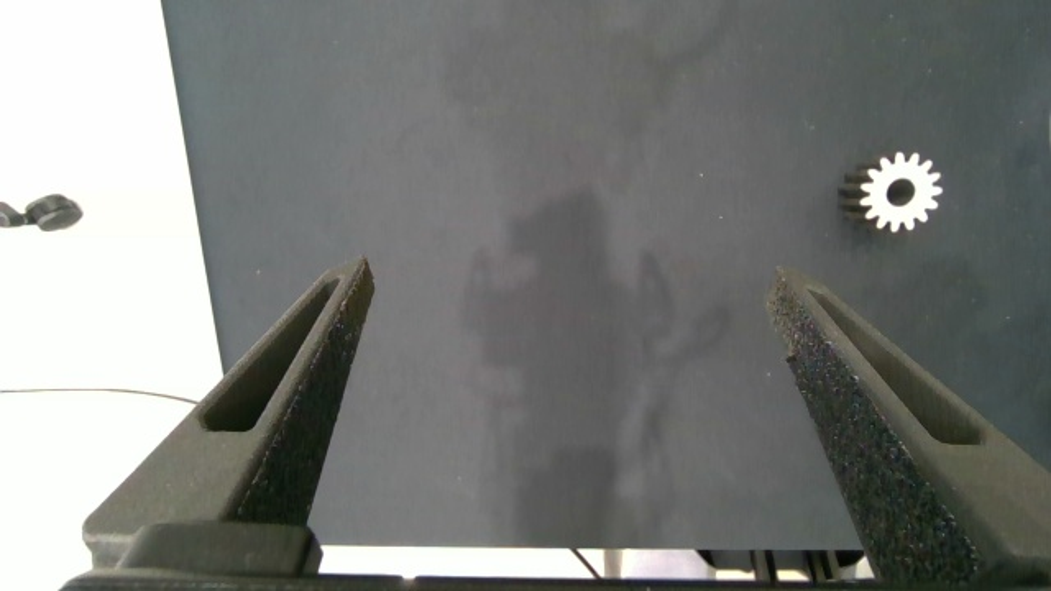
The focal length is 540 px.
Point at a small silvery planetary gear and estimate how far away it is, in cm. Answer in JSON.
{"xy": [889, 194], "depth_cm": 29.3}
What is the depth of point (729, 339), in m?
0.334
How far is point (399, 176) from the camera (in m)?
0.330
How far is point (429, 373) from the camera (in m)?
0.355
